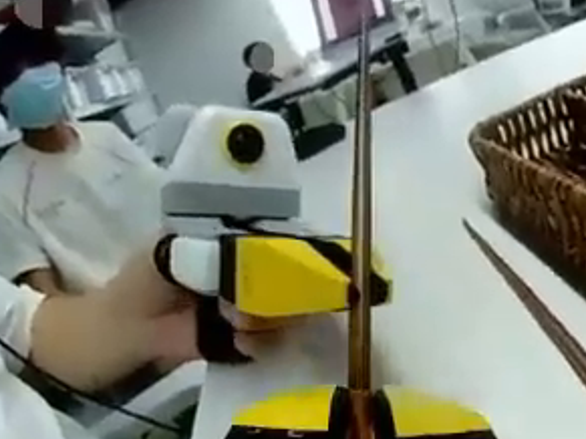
camera-to-point (x=37, y=55) distance ... 71 centimetres
camera depth of point (x=528, y=293) ... 18 centimetres
Euclidean point (x=95, y=375)–point (x=178, y=353) ... 11 centimetres
farther object (point (x=562, y=240) | point (x=95, y=325)) ... point (x=95, y=325)
true distance point (x=288, y=148) to point (x=528, y=293) ... 15 centimetres
